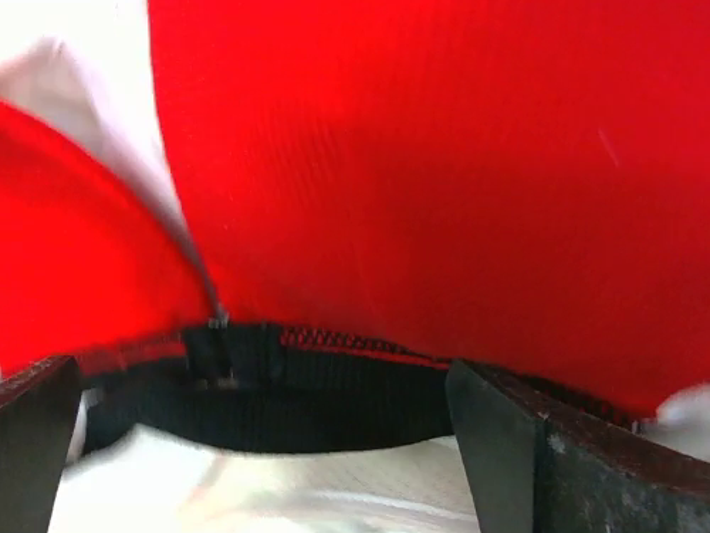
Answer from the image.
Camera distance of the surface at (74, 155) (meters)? ~0.192 meters
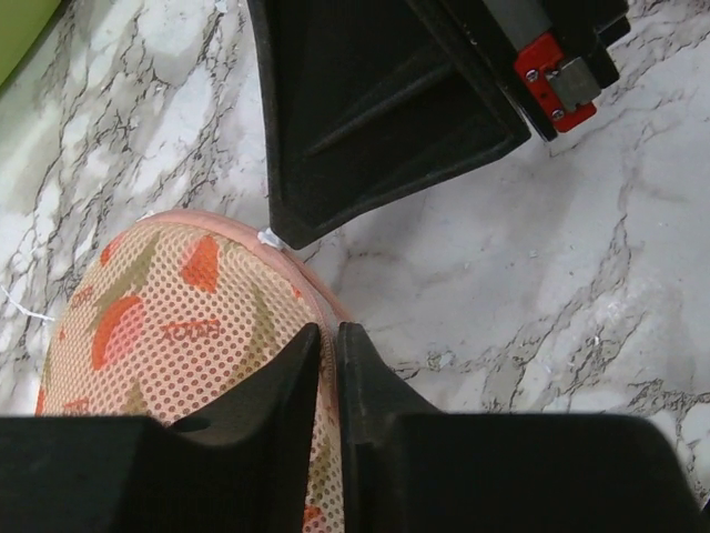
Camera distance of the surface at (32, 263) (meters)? ~0.257 meters
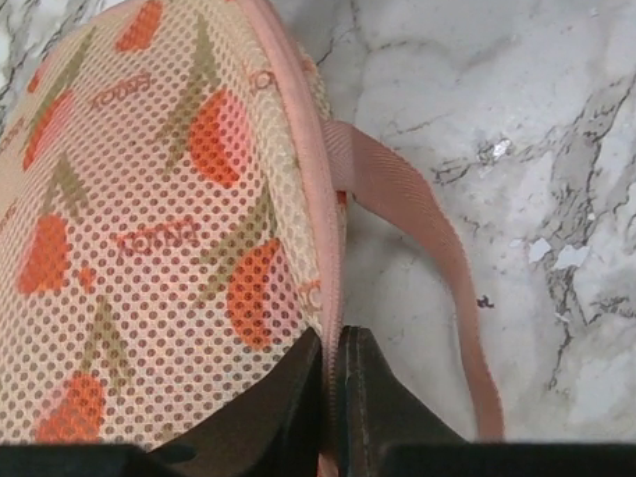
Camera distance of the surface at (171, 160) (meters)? ~0.172 meters
